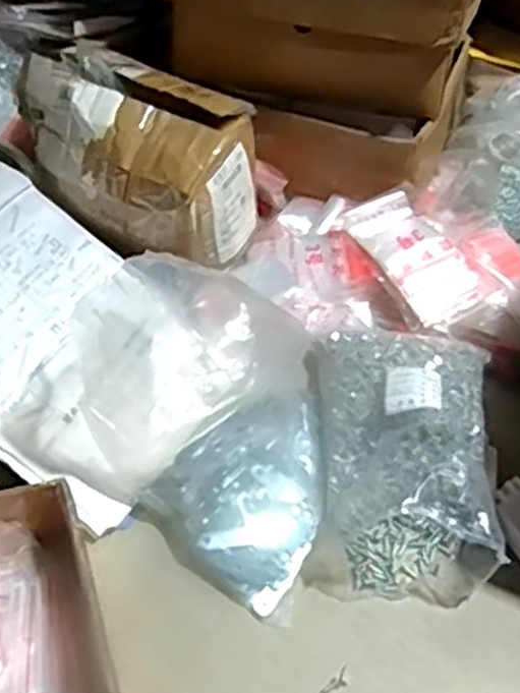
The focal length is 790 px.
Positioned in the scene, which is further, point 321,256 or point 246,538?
point 321,256

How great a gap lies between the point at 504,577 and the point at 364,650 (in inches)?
4.79

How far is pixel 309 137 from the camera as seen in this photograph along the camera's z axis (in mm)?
821

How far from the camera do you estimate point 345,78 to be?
78.2cm

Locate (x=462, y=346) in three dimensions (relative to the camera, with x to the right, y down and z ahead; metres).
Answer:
(0.178, -0.001, 0.700)

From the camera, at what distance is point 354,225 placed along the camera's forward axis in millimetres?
790

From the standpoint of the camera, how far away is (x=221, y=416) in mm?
635

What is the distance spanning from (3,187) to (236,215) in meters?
0.225

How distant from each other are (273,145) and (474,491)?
43.3 cm

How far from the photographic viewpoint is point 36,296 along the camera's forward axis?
700 millimetres

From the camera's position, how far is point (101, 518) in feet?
2.030

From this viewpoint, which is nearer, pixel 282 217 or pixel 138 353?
pixel 138 353

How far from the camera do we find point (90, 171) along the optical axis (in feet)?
2.339

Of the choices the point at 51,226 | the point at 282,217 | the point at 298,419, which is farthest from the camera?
the point at 282,217

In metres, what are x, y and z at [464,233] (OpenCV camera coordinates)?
(0.214, -0.119, 0.820)

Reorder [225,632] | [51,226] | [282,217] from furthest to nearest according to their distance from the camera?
1. [282,217]
2. [51,226]
3. [225,632]

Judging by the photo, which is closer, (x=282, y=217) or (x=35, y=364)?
(x=35, y=364)

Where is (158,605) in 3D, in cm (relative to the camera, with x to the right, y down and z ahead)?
(-7.4, 18.6, 59.3)

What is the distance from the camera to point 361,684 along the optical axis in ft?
1.862

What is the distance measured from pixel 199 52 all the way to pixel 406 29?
23.7 centimetres

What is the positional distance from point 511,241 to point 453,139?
142 mm

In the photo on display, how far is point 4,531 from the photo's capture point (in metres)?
0.585

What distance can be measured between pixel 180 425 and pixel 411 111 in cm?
41.2
